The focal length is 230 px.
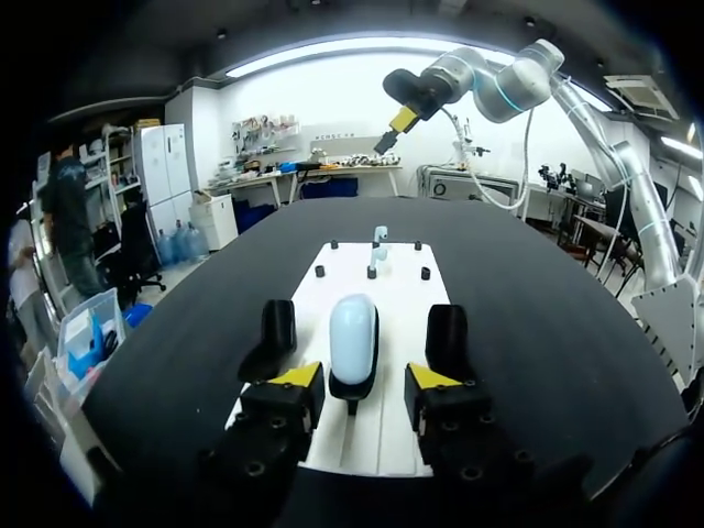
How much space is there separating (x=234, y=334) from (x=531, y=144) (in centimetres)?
378.0

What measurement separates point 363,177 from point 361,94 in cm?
122.6

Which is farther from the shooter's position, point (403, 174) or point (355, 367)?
point (403, 174)

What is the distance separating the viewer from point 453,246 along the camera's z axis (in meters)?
0.355

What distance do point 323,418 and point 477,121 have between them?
3400 mm

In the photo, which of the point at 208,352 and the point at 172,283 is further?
the point at 172,283

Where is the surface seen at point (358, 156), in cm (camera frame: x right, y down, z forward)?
(-12.6, -147.7, 257.7)

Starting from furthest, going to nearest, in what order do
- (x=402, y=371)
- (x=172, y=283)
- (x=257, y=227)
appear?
(x=172, y=283)
(x=257, y=227)
(x=402, y=371)

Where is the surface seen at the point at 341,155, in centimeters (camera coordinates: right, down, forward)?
(-35.3, -160.3, 275.4)

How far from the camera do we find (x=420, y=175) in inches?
99.01

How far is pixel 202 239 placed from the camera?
2210mm

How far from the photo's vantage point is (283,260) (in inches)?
13.08

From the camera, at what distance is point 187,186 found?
95.02 inches

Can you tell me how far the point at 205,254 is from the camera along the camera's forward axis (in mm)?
2267

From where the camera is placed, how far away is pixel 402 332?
187 mm

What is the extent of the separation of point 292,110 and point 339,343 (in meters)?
3.553

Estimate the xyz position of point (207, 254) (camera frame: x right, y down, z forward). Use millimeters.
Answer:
(-1935, -270, 2298)

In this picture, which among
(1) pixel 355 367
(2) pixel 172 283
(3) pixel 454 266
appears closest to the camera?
(1) pixel 355 367

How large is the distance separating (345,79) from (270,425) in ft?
11.587

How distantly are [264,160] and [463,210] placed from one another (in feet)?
10.887

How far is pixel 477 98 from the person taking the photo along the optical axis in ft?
1.124

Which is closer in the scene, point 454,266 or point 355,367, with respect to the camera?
point 355,367

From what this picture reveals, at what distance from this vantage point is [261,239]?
41.8 centimetres
